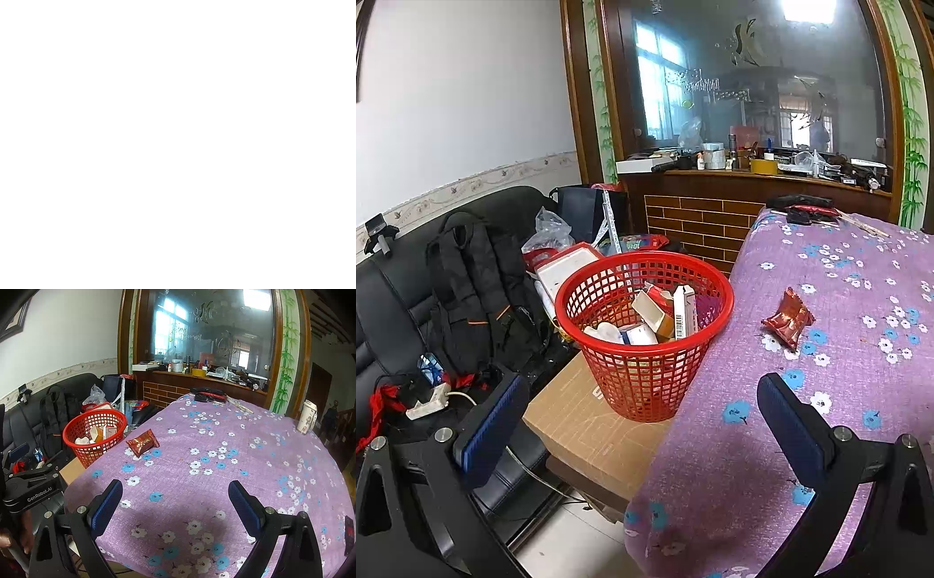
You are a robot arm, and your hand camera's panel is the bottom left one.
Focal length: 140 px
How much distance separates the camera from point (255, 472), in metres? A rough figure will do. Number only.
Answer:
0.29
How much distance separates the camera from the desk at pixel (222, 467), in metres? A rough figure will do. Number only.
Answer:
0.30
How much distance separates the camera from point (180, 482), in metres? A rough figure will do. Number only.
Answer:
0.26
How much distance separates the camera from point (274, 453), in metres? A rough figure will do. Number only.
Answer:
0.35
How much distance separates the camera from point (230, 413), in metres? A rough figure will do. Number only.
Answer:
0.57
